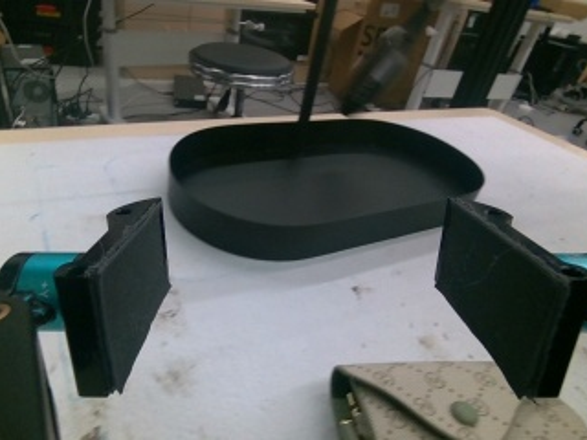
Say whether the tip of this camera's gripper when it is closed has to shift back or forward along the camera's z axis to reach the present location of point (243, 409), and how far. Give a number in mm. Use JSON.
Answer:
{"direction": "forward", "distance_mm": 66}

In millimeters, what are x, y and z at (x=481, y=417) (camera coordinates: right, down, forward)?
(77, 81, 168)

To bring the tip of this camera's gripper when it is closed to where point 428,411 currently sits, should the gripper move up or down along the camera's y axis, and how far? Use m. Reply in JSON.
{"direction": "down", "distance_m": 0.070}

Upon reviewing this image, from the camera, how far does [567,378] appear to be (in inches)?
9.37

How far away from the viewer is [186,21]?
2.025 m

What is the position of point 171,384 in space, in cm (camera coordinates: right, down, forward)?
(-5.8, 7.7, 18.3)

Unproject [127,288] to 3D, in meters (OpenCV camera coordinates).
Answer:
(-0.034, 0.014, 0.078)

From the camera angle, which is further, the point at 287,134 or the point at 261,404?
the point at 287,134

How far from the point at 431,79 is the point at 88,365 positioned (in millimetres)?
2416

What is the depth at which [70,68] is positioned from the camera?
85.60 inches

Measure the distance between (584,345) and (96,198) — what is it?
0.348m

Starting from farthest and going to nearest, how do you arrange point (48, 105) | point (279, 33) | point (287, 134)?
1. point (279, 33)
2. point (48, 105)
3. point (287, 134)

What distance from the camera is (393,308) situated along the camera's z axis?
0.840 ft

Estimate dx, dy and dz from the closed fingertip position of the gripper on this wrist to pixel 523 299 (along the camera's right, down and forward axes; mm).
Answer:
(42, 8, -35)

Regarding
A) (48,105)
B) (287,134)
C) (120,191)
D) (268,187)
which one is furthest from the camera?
(48,105)

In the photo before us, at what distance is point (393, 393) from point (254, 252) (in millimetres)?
129

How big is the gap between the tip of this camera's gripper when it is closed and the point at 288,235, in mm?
147

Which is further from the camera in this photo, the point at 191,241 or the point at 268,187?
the point at 268,187

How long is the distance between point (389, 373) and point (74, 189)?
0.256m

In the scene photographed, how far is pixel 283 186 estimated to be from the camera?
1.159ft

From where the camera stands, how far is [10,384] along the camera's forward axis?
0.153ft

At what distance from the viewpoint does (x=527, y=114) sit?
3374 millimetres

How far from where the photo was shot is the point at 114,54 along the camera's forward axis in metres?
1.676

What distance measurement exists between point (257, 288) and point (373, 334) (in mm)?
74

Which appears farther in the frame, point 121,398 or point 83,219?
point 83,219

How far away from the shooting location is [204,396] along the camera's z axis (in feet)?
0.595

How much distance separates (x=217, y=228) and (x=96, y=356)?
193mm
